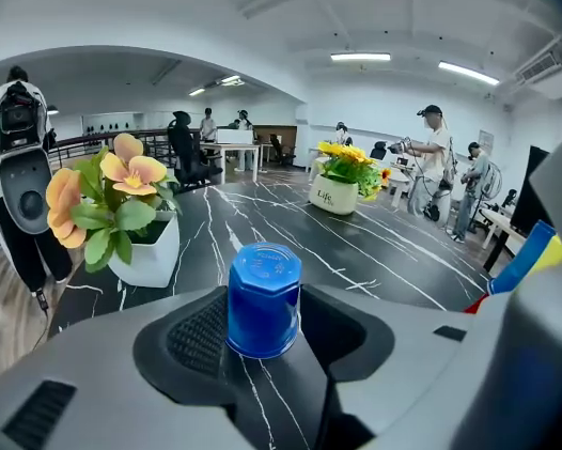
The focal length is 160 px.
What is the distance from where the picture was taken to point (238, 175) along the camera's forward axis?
3.560m

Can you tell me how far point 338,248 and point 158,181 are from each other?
0.884ft

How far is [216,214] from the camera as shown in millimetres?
321

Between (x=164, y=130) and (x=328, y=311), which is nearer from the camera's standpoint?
(x=328, y=311)

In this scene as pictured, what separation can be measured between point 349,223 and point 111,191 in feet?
1.304

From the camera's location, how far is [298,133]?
4770 mm

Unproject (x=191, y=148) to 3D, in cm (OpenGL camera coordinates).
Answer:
(-104.5, 90.3, -160.4)

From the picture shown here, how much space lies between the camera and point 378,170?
298mm

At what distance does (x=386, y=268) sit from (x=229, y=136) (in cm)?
293.6

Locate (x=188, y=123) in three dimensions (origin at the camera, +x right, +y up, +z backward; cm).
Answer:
(-103.4, 114.7, -144.2)

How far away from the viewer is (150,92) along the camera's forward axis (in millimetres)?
2832

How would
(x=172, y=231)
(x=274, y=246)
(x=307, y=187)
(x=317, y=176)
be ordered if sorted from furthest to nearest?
(x=307, y=187) → (x=317, y=176) → (x=172, y=231) → (x=274, y=246)

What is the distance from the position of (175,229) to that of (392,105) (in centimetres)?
531.6

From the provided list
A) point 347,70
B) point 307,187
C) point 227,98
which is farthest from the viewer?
point 227,98

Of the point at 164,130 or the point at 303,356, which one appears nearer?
the point at 303,356

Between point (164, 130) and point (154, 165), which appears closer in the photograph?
point (154, 165)

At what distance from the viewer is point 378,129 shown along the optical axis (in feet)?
11.999

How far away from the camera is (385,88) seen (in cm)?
307.0

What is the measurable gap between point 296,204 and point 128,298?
38.3 cm

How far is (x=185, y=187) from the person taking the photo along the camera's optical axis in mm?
2073

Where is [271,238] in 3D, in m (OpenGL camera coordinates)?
(-0.015, -0.024, -0.274)

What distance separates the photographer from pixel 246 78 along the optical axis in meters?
2.618

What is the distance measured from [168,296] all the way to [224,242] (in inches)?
4.63
